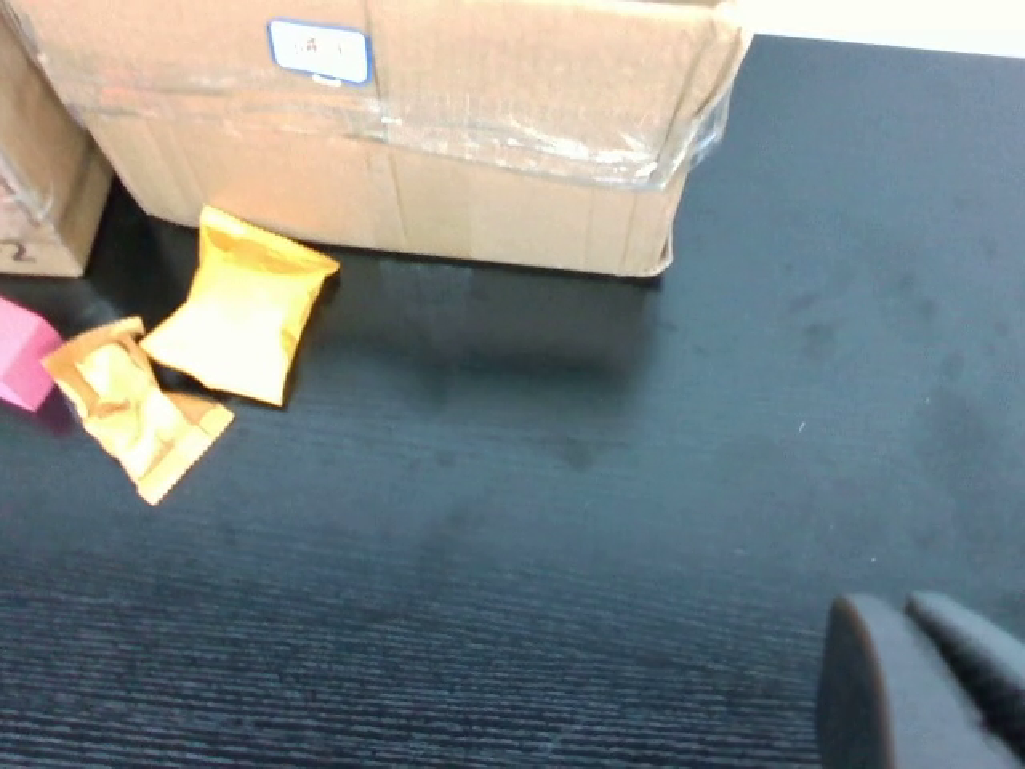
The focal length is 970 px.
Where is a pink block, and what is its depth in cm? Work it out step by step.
Pixel: (29, 337)
Edge pixels: (31, 313), (31, 410)
Size in the image = 410 − 313 = 97 px
Physical size ≈ 4.9 cm
Distance from the camera = focal length × physical size ÷ size in the image = 970 × 4.9 ÷ 97 = 49.0 cm
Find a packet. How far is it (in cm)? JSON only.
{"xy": [233, 335], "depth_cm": 48.8}
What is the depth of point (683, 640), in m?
0.44
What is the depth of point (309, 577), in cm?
45.3
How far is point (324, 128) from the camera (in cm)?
44.3
